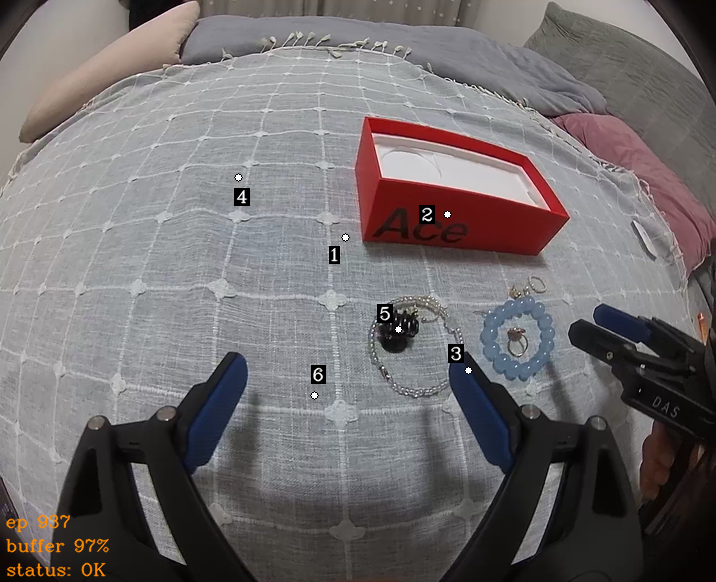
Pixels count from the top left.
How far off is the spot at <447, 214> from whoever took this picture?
18 centimetres
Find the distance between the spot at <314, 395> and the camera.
14 centimetres
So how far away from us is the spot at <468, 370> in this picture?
9 centimetres
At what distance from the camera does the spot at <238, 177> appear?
22 centimetres
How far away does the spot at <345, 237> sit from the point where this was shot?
20 centimetres
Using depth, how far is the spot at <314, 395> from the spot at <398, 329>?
6 centimetres
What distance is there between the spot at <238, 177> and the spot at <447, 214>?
18 centimetres
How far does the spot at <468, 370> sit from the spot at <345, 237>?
14 centimetres
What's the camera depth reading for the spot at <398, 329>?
16 centimetres
